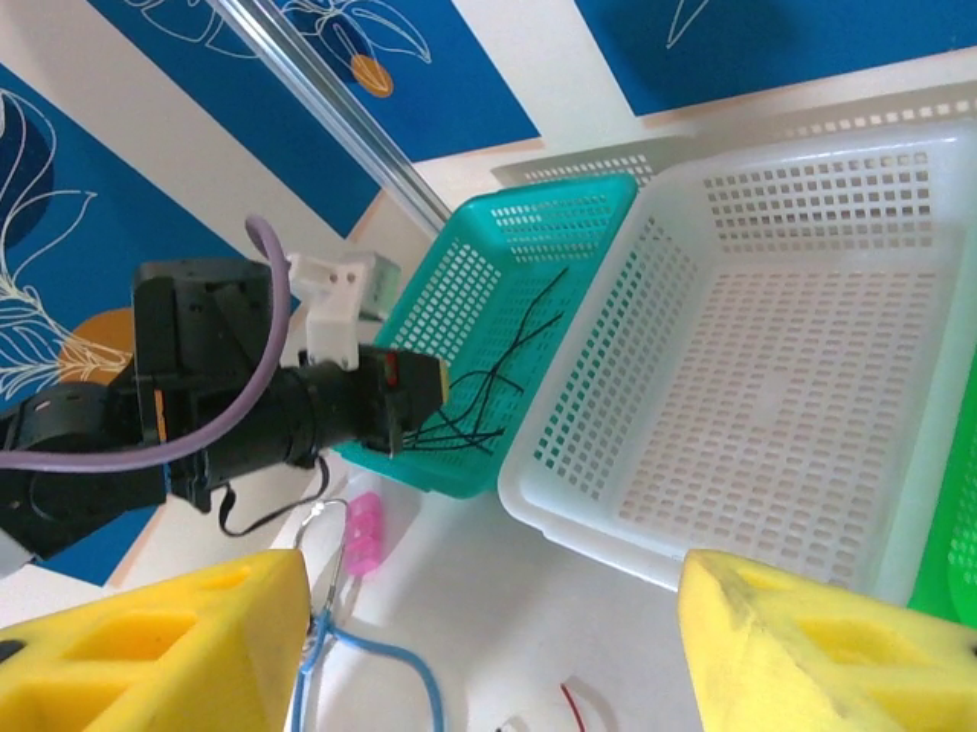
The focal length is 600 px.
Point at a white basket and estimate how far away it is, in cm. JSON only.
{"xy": [751, 392], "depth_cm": 48.2}
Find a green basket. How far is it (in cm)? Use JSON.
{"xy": [944, 593], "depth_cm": 27.2}
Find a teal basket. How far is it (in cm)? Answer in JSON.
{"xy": [507, 273], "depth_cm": 76.8}
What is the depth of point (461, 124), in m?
0.724
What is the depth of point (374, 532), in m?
0.643
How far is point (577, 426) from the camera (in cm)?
48.8
